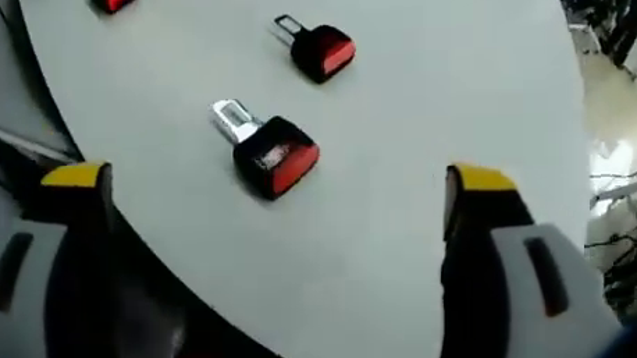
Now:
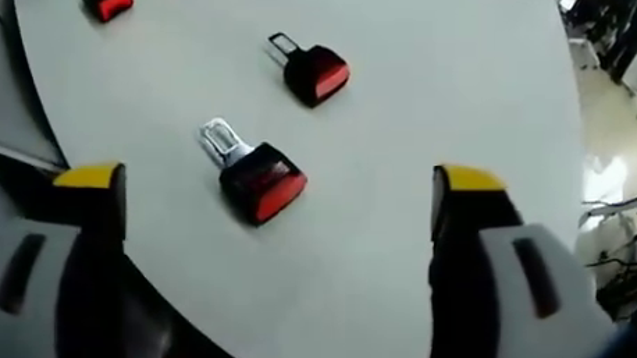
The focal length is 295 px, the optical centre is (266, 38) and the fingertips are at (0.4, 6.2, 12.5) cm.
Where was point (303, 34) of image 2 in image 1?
[307, 16]
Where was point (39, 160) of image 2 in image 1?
[49, 149]
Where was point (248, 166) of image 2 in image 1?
[261, 140]
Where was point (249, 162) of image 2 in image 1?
[262, 136]
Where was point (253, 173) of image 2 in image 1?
[266, 147]
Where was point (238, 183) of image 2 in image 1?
[251, 158]
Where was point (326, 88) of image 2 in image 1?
[333, 64]
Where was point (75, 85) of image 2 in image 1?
[84, 75]
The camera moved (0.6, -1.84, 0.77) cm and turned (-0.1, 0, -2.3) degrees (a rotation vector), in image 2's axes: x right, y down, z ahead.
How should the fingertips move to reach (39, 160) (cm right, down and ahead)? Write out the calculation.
Same point in image 1: (49, 149)
Lens distortion: too large to triangulate
Estimated depth ~ 17.7 cm
Right of the camera ~ -19.0 cm
Down from the camera ~ 10.3 cm
From the fingertips = (right, down, depth) - fingertips = (-19.0, 10.3, 17.7) - (0.4, 6.2, 12.5) = (-19.4, 4.1, 5.2) cm
Between the fingers? no
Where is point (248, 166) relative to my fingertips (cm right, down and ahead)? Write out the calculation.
Same point in image 1: (261, 140)
Lens distortion: too large to triangulate
Estimated depth ~ 19.3 cm
Right of the camera ~ -1.2 cm
Down from the camera ~ 9.0 cm
From the fingertips = (right, down, depth) - fingertips = (-1.2, 9.0, 19.3) - (0.4, 6.2, 12.5) = (-1.6, 2.8, 6.8) cm
Between the fingers? no
